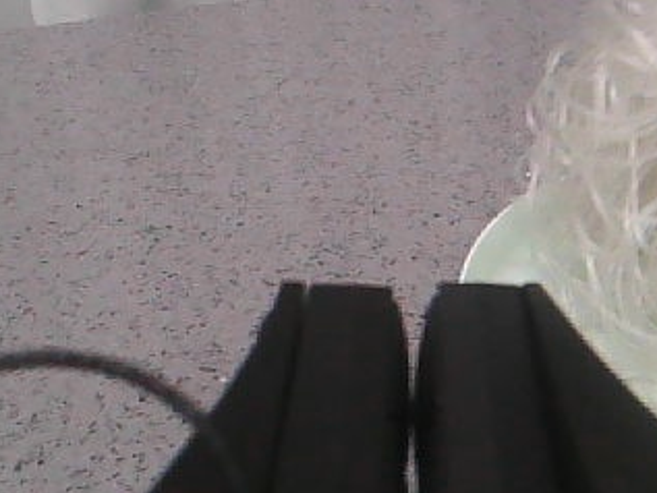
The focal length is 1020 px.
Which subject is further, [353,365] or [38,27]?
[38,27]

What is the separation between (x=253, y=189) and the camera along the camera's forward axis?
1.552 feet

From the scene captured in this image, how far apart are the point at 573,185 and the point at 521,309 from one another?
210 mm

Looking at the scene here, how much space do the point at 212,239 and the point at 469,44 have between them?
0.215m

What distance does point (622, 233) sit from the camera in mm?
301

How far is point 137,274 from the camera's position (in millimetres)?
430

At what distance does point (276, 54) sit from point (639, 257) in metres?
0.331

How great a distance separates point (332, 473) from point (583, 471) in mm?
20

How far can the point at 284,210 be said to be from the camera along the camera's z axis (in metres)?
0.457

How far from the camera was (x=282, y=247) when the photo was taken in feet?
1.426

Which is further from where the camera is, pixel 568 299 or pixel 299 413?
pixel 568 299

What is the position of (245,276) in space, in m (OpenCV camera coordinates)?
(-0.033, 0.012, 0.422)

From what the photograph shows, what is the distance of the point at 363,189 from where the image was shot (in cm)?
46.4

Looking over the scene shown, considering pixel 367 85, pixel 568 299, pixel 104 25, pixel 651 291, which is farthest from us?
pixel 104 25

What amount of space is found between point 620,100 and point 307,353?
218 millimetres

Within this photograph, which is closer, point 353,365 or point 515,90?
point 353,365

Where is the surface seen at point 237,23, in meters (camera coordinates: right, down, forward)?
(-0.057, -0.137, 0.627)

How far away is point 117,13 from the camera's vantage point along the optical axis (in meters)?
0.662

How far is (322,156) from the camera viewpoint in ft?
1.609

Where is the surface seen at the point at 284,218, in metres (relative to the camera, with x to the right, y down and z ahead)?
(-0.019, -0.012, 0.451)

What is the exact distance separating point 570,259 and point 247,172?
0.203 meters

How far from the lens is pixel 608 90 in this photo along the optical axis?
0.979 feet

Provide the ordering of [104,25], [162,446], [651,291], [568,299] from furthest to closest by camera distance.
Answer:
[104,25], [162,446], [568,299], [651,291]
